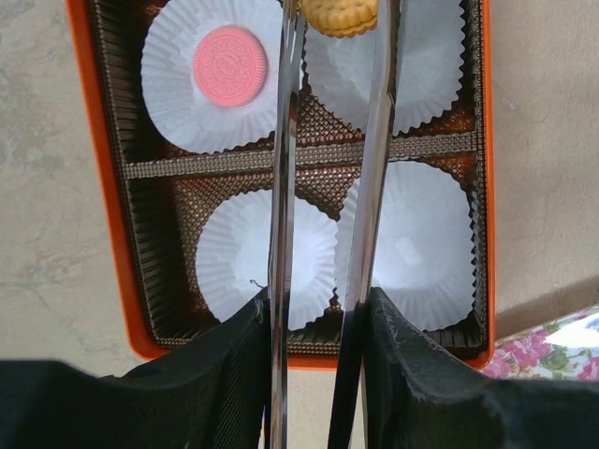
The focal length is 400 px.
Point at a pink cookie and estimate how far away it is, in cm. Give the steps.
Position in the image: (229, 60)
Endpoints: (229, 25), (229, 106)
Span in the image = 106 - 25 = 81 px
Actual span ~ 4.4 cm
Distance = focal length * actual span / span in the image = 400 * 4.4 / 81 = 21.7 cm
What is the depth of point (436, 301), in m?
0.228
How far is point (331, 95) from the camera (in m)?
0.210
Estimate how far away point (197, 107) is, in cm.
23.9
